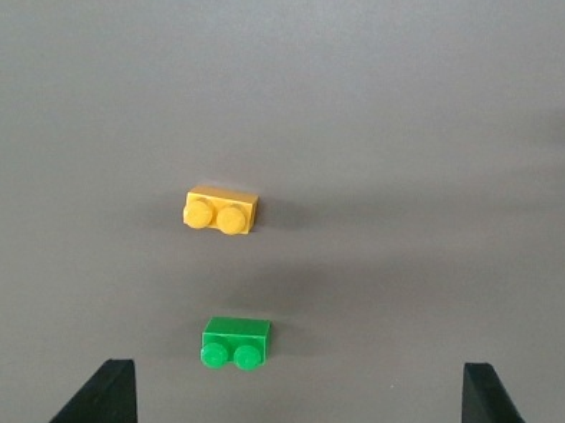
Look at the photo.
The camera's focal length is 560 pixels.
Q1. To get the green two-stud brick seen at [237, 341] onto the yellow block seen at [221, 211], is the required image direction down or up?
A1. up

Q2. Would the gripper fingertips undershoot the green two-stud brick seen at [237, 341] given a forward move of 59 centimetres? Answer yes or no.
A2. no

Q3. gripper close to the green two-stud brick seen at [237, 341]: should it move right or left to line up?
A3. left

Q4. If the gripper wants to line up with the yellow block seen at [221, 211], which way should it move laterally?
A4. left

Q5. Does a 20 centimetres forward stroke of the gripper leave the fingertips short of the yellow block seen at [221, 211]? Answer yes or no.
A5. yes

